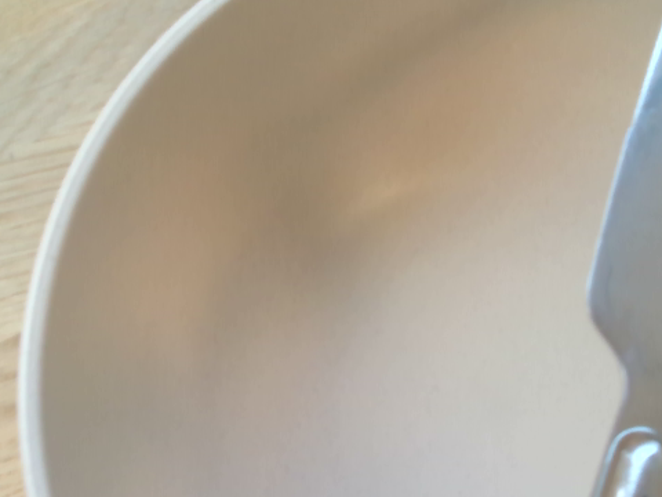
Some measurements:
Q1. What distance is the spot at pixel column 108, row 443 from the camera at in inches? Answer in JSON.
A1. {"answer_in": 6.7}

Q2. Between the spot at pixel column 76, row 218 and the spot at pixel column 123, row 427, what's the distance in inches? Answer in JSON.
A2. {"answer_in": 1.9}

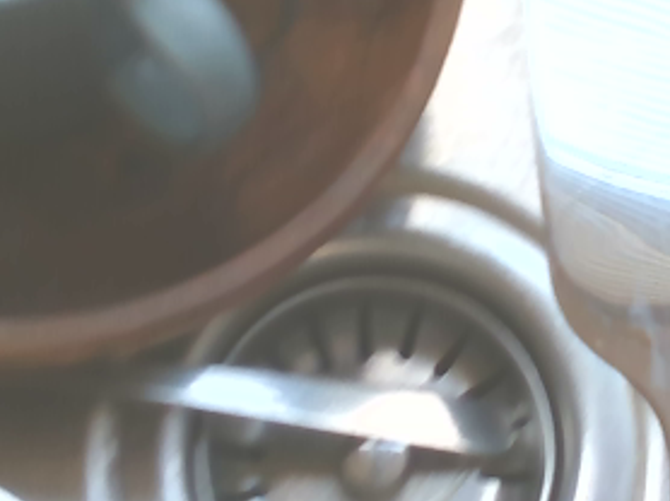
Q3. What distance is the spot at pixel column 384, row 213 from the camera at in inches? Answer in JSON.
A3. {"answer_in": 10.7}

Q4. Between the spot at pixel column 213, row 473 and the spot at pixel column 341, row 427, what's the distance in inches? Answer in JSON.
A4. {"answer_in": 0.9}

